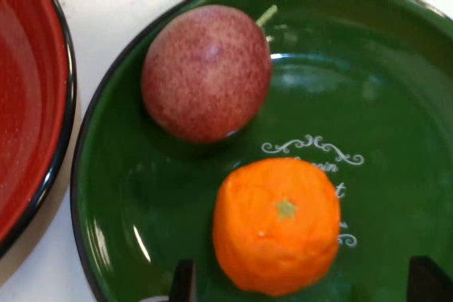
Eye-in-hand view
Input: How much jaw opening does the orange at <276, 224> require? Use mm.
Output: 56
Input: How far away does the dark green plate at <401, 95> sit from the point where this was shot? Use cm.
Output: 26.4
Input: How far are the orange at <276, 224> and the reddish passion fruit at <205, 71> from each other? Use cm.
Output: 7.4
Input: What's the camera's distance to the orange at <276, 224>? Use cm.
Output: 20.1
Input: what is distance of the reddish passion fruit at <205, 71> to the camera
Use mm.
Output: 212
